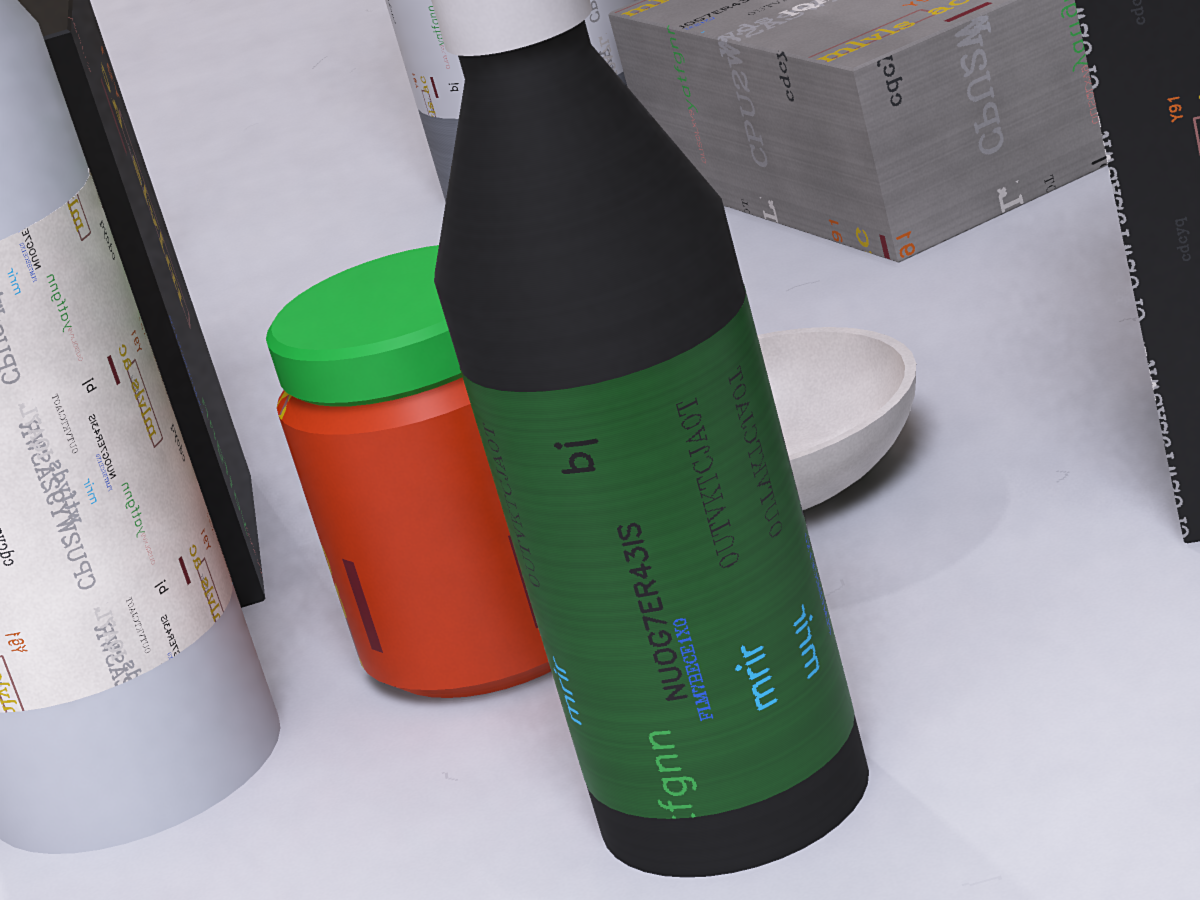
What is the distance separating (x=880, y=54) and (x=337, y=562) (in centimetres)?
27.3

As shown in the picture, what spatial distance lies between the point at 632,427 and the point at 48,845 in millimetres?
213

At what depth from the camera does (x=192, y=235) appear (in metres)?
1.137

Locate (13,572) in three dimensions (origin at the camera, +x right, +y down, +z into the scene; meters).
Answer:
(-0.134, 0.028, 0.677)

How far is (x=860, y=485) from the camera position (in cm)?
78.1

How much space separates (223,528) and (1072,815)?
0.924ft

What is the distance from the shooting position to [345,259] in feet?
3.487

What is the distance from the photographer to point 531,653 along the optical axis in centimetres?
72.0

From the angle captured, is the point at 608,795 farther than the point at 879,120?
No

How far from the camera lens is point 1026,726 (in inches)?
25.53

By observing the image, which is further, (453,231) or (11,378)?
(11,378)

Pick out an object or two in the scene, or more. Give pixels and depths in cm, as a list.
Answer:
- bottle [638, 456]: 58.7 cm

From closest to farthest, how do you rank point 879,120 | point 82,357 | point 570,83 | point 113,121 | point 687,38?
point 570,83
point 82,357
point 113,121
point 879,120
point 687,38

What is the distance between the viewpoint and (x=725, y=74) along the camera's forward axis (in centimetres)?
96.7

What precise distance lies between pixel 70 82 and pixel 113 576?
14.2 centimetres

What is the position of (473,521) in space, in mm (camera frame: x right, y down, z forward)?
(-30, 17, 704)

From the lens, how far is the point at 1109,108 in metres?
0.661

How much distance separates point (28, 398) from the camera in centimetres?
66.5
